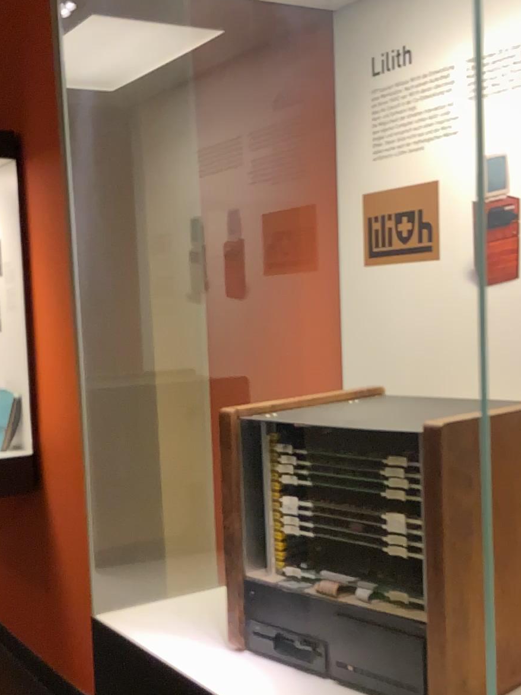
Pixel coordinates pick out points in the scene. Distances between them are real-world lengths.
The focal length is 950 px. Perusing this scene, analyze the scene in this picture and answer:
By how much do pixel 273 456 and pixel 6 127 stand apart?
2482mm

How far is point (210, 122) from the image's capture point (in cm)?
236

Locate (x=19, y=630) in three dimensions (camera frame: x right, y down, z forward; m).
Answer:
(-0.99, 1.16, 3.84)

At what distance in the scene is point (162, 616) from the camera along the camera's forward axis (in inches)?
68.1

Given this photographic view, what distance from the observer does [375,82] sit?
1.82 m

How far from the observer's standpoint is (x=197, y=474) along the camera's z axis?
2.40 m

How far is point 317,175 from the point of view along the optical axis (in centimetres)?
198

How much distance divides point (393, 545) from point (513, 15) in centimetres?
71

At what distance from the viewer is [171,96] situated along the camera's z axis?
2.42m

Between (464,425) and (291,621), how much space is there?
396 millimetres

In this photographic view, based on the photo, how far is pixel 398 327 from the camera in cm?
176

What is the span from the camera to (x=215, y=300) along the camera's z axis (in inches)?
88.1

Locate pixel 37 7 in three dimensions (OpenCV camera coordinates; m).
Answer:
(-0.74, -1.14, 3.19)

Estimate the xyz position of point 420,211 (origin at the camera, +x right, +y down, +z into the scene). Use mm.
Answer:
(285, -241, 1728)

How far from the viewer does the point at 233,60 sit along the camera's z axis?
2.28 meters

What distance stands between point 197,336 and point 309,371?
49cm
